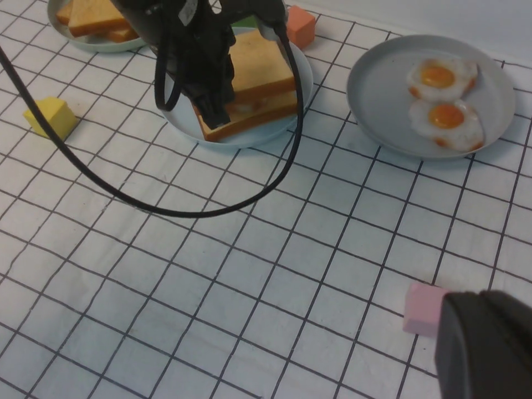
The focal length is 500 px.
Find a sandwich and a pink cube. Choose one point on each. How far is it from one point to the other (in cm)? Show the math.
Sandwich: at (265, 103), depth ≈ 56.5 cm
Pink cube: at (425, 295), depth ≈ 43.3 cm
Gap in the image plane ≈ 23.9 cm
Depth gap = 56.5 - 43.3 = 13.2 cm
Straight-line distance = sqrt(gap in the image plane^2 + depth gap^2) = sqrt(23.9^2 + 13.2^2) = 27.3 cm
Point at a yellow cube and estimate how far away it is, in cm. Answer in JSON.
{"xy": [53, 106], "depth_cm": 56.9}
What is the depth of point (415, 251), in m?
0.49
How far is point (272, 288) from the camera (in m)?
0.48
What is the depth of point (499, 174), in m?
0.54
